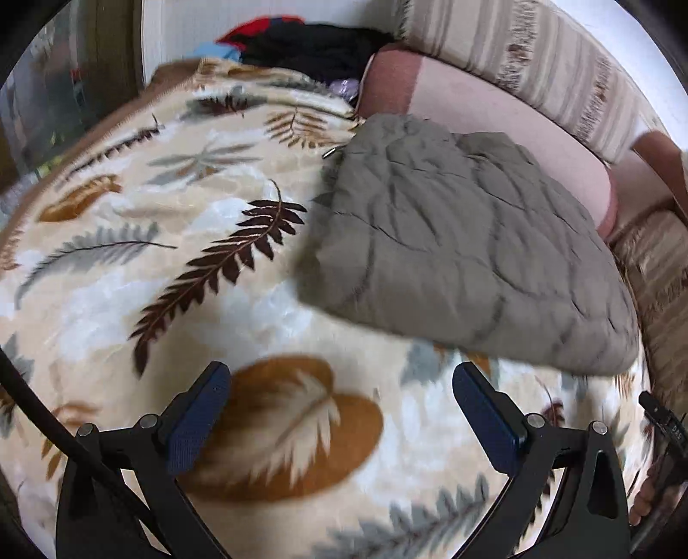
Say the depth of the grey-green quilted garment located at 465,250. Answer in a sentence.
Answer: It's roughly 0.160 meters from the lens.
Is the leaf-patterned blanket located at 172,258 nearer to the point the photo was taken from than the pink bolster located at 495,112?
Answer: yes
Would you say the spot at 486,145 or the spot at 239,397 is farther from the camera? Answer in a sentence.
Answer: The spot at 486,145 is farther.
What distance separates the spot at 223,473 from the camera? Tell me briefly.
Answer: 0.129 meters.
What distance separates the grey-green quilted garment located at 465,250 from the pink bolster located at 495,112? Tell me briefly.
Answer: Approximately 0.478 meters.
Measured from the camera, is the spot at 297,76 farther than the spot at 522,379?
Answer: yes
